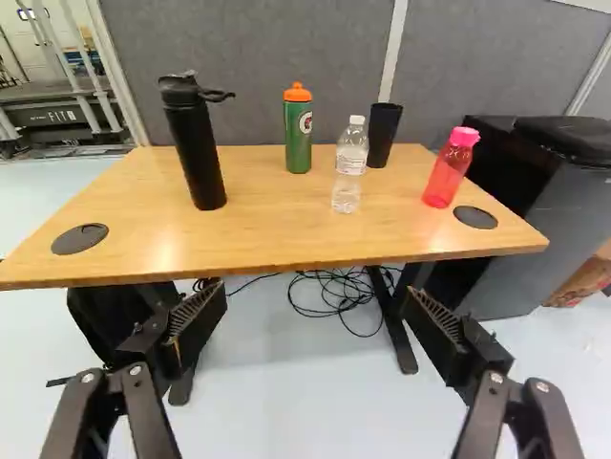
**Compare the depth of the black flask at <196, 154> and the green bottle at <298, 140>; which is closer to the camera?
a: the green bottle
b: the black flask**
b

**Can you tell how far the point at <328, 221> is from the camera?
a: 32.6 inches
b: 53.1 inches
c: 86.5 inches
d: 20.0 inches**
d

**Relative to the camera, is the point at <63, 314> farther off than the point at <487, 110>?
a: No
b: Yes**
b

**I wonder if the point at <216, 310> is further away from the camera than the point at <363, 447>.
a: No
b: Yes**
a

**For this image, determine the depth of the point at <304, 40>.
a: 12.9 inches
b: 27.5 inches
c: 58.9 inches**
b

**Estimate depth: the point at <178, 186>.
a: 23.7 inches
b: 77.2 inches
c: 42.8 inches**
a

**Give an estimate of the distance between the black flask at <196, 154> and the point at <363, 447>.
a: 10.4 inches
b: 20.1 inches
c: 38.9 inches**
c

